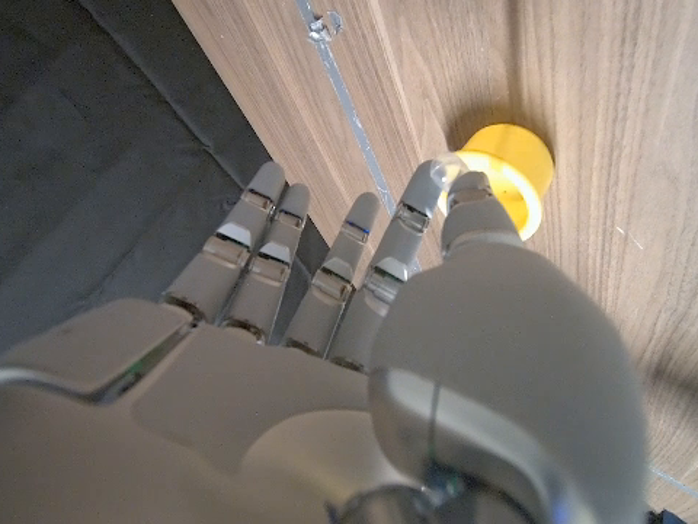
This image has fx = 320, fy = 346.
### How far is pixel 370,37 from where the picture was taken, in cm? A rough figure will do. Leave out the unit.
27

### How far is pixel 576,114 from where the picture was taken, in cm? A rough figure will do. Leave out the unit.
22

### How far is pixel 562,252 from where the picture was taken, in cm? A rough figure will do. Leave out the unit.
30

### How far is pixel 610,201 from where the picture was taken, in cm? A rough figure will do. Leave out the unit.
24

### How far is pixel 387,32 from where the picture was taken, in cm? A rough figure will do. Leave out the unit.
26

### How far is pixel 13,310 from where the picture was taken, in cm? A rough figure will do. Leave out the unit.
41

